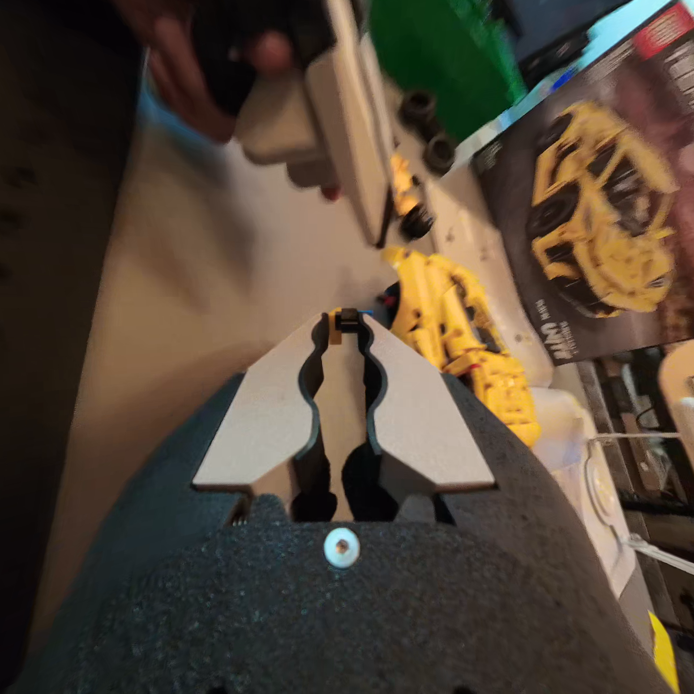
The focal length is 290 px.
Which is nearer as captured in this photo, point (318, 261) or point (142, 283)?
point (142, 283)

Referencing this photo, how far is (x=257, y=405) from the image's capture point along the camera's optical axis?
0.083 meters

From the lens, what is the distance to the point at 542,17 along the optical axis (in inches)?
35.98

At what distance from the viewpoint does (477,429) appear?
2.98 inches

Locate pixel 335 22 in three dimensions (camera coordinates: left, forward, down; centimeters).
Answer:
(0.4, 9.5, -10.6)

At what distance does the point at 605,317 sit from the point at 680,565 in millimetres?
299

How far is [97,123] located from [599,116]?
0.552 metres

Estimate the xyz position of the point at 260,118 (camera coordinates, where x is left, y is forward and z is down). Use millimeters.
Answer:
(36, 120, -94)

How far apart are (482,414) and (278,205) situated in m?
0.197

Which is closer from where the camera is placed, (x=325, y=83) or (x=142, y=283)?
(x=325, y=83)

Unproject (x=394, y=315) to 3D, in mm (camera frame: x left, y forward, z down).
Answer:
(-38, 237, -26)

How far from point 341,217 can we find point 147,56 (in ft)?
0.495

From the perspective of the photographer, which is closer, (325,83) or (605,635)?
(605,635)

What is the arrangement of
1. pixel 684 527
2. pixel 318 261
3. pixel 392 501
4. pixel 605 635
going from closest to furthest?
1. pixel 605 635
2. pixel 392 501
3. pixel 318 261
4. pixel 684 527

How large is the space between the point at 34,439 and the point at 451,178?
0.511 meters

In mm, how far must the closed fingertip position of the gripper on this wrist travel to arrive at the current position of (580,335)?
414

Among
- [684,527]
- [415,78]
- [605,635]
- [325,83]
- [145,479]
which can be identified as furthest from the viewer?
[684,527]

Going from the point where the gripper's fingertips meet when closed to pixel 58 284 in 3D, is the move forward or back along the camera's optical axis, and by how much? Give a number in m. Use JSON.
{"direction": "back", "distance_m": 0.044}

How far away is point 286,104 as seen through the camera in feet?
0.379

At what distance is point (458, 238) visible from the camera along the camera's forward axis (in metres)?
0.373

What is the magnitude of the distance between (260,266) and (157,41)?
0.350 ft

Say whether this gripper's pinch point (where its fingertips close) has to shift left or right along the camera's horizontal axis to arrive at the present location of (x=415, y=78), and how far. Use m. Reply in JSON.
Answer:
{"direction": "right", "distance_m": 0.096}

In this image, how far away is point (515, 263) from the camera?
18.24 inches

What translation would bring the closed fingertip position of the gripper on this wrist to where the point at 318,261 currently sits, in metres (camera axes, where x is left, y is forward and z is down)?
(0.020, 0.065, -0.048)

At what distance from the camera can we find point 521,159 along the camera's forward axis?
17.76 inches

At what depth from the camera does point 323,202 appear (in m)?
0.241

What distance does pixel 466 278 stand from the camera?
247mm
